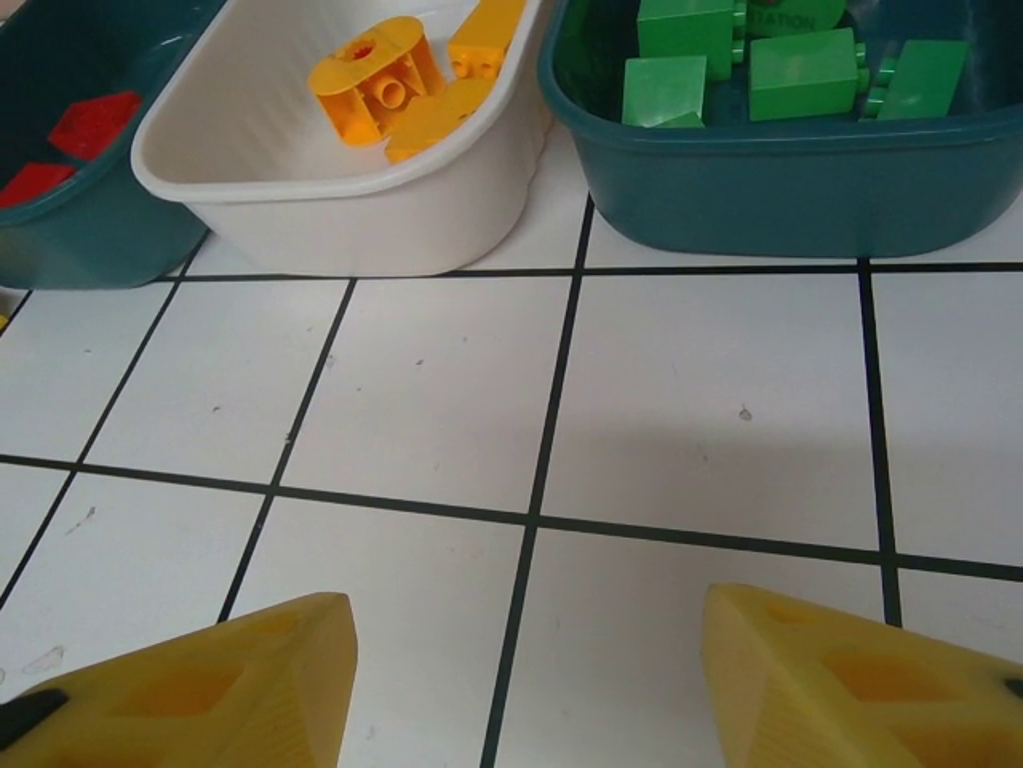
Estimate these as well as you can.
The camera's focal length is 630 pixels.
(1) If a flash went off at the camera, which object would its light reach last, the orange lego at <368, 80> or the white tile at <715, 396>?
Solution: The orange lego.
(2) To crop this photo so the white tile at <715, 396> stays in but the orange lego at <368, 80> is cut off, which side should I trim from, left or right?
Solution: Left.
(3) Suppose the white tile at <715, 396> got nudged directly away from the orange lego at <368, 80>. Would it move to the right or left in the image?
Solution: Right.
